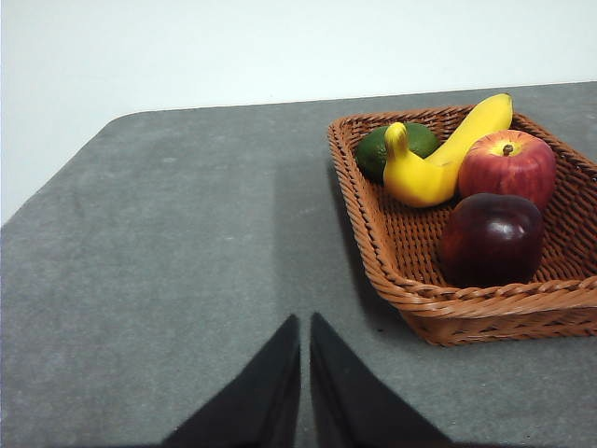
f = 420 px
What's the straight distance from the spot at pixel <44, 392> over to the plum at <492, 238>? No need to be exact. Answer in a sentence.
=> The spot at pixel <44, 392> and the plum at <492, 238> are 278 millimeters apart.
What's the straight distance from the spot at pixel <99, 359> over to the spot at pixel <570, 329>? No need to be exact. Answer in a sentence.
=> The spot at pixel <99, 359> and the spot at pixel <570, 329> are 285 millimeters apart.
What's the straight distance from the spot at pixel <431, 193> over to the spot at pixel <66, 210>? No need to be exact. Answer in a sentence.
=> The spot at pixel <431, 193> and the spot at pixel <66, 210> are 354 millimeters apart.
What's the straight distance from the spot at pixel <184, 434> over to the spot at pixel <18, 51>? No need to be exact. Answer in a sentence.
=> The spot at pixel <184, 434> and the spot at pixel <18, 51> are 763 millimeters apart.
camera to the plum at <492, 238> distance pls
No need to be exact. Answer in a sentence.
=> The image puts the plum at <492, 238> at a depth of 253 millimeters.
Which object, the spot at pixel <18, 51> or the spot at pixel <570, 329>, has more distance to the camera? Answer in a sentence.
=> Between the spot at pixel <570, 329> and the spot at pixel <18, 51>, the one that lies farther from the camera is the spot at pixel <18, 51>.
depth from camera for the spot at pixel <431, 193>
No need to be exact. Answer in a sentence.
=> Measured from the camera, the spot at pixel <431, 193> is 343 millimeters away.
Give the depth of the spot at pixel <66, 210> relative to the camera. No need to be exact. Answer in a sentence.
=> From the lens, the spot at pixel <66, 210> is about 431 millimeters away.
